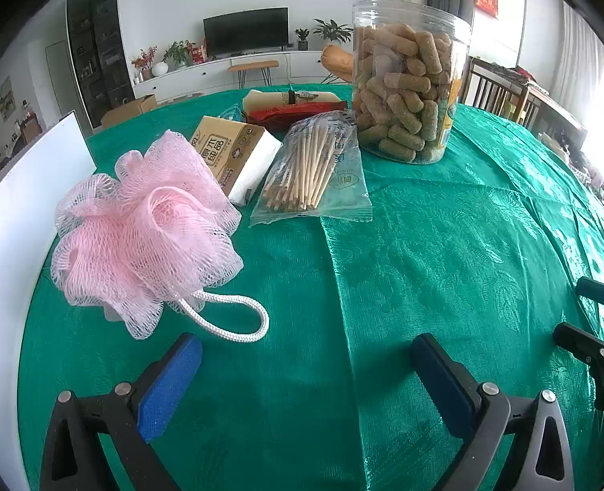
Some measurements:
camera to point (211, 196) distance pls 9.6 centimetres
Of the two, point (118, 114) and point (213, 155), which is closest to the camera? Point (213, 155)
From this vantage point, how far off is point (439, 97)? 15.7 centimetres
what is distance of point (504, 220) to the camera 16.5 centimetres
Could you estimate how far point (96, 285) is from the camera? 6.6 centimetres
What depth does the camera see point (155, 186) at? 8.0 centimetres
